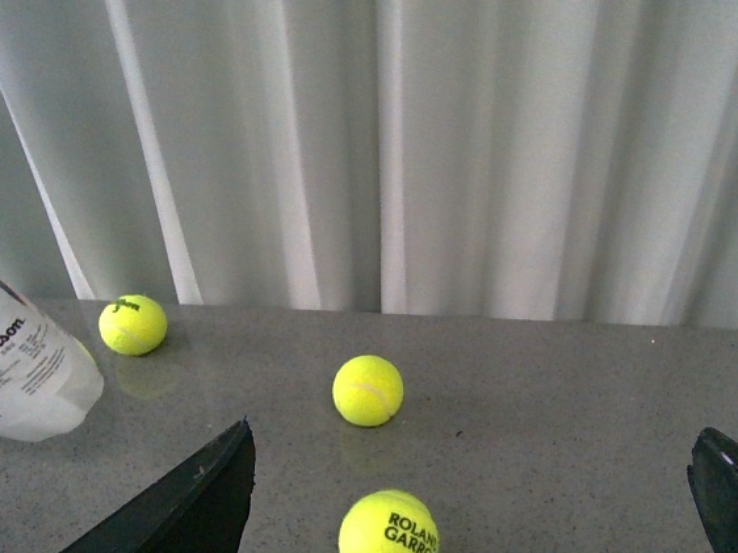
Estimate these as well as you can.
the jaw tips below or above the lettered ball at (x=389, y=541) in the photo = Above
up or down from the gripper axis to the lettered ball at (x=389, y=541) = Down
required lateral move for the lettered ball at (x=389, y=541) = Left
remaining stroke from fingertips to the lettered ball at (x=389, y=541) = 13.3 cm
